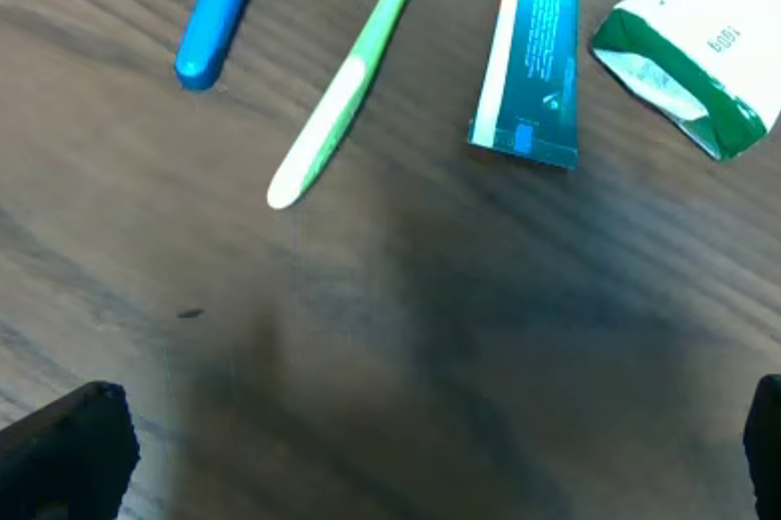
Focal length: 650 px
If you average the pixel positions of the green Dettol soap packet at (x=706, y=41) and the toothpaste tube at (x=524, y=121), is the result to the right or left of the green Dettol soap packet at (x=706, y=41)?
left

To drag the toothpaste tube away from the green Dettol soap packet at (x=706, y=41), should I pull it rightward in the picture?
no

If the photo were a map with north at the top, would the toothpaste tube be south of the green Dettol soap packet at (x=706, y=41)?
yes

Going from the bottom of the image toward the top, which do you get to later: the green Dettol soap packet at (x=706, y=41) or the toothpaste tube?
the green Dettol soap packet

